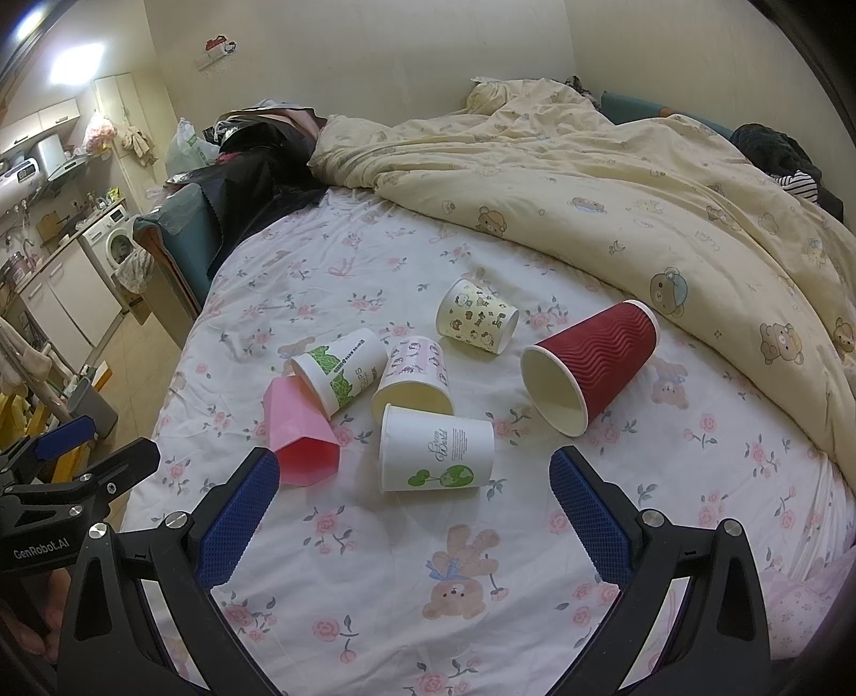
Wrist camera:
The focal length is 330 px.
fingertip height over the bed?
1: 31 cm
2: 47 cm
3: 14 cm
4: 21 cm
3
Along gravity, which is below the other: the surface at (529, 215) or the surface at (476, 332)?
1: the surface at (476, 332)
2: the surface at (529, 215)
1
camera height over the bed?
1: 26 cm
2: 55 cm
1
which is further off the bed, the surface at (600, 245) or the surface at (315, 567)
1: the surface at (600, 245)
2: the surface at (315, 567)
1
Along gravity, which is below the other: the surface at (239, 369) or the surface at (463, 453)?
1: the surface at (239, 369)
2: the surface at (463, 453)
1
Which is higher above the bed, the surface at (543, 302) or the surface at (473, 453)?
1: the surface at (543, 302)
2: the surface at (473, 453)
2
